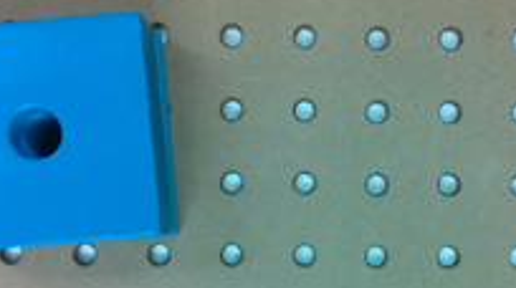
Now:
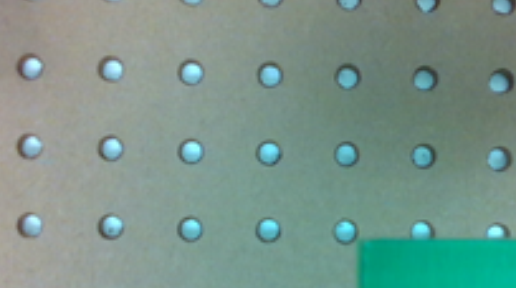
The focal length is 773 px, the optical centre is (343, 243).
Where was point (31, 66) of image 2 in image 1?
[230, 253]
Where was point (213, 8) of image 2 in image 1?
[397, 198]
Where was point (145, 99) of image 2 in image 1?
[335, 282]
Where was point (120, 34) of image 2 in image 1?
[312, 223]
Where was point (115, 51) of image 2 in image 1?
[307, 239]
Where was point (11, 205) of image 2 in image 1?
out of view
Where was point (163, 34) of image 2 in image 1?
[351, 222]
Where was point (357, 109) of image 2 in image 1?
out of view
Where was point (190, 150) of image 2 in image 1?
out of view
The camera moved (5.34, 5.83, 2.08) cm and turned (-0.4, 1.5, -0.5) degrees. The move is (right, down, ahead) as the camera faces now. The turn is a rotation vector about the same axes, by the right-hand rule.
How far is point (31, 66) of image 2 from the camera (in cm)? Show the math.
Match in image 1: (230, 253)
Lens distortion: small
With the camera's turn undone = (230, 253) rotated by (0.4, -1.5, 0.5) degrees = (209, 247)
Disparity in y = 247 - 66 = 181 px
Pixels from centre = 247 - 243 = 4 px
Depth = (focal length × move down - pixels from centre × move ahead) / disparity = (773 × 5.83 - 4 × 2.08) / 181 = (4506.59 - 8.32) / 181 = 4498.27 / 181 = 24.9 cm
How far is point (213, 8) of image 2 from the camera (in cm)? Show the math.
Match in image 1: (397, 198)
Lens distortion: small
With the camera's turn undone = (397, 198) rotated by (0.4, -1.5, 0.5) degrees = (377, 193)
Disparity in y = 193 - 8 = 185 px
Pixels from centre = 193 - 243 = -50 px
Depth = (focal length × move down - pixels from centre × move ahead) / disparity = (773 × 5.83 - (-50) × 2.08) / 185 = (4506.59 - (-104)) / 185 = 4610.59 / 185 = 24.9 cm
